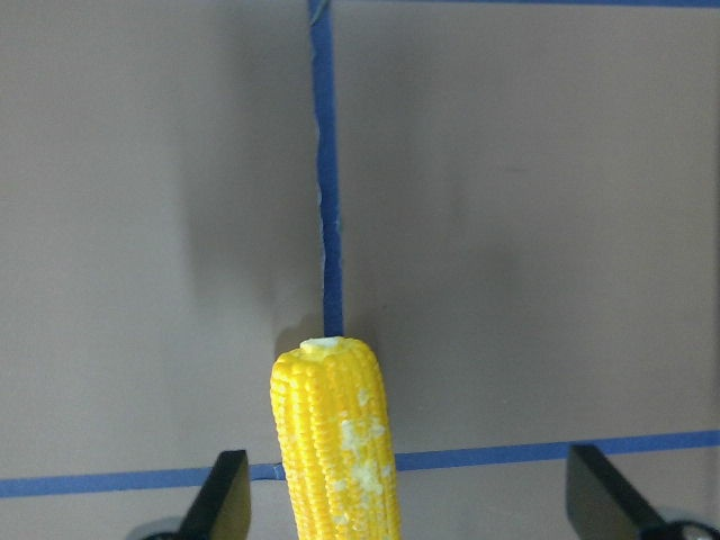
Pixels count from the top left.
The distance of the surface at (159, 387) from the surface at (396, 309) is about 13cm.
Seen from the camera, the surface at (542, 269) lies at a depth of 28cm.
The depth of the surface at (554, 372) is 28cm.
Relative to the camera, the surface at (159, 387) sits at a depth of 26cm.
The camera is separated from the surface at (396, 309) by 27cm.
